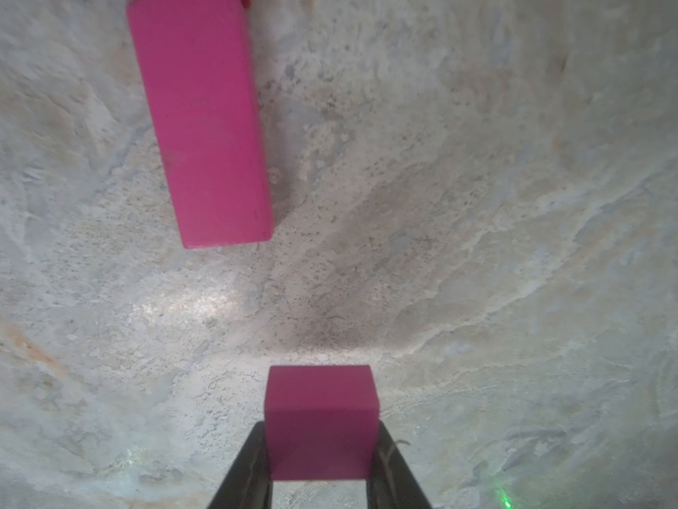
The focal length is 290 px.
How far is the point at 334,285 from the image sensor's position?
0.116 metres

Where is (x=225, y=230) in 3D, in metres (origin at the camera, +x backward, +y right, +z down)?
(-0.088, -0.036, -0.007)

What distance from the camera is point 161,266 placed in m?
0.105

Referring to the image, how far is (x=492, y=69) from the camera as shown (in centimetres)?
9.9

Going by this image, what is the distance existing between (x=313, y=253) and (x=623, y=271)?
12.9 cm

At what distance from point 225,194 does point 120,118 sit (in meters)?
0.045

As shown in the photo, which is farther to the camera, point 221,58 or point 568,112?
point 568,112

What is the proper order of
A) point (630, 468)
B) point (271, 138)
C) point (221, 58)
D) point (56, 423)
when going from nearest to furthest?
point (221, 58)
point (271, 138)
point (56, 423)
point (630, 468)

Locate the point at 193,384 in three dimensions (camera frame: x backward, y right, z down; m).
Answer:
(-0.121, -0.066, 0.055)

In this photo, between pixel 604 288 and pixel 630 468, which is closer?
pixel 604 288

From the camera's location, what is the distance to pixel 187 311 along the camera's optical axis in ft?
0.367

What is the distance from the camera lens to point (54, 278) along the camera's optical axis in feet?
0.334

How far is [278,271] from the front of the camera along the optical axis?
4.38 inches

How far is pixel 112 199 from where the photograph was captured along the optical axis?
3.81 inches

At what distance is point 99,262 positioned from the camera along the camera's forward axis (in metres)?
0.102

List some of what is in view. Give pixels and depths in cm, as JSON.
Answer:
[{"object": "long magenta block", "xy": [205, 124], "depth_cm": 7.9}, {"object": "floor", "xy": [540, 221], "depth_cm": 11.7}, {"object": "small magenta block", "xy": [321, 418], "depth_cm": 7.6}]

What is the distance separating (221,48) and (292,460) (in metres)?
0.108

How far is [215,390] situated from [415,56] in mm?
144
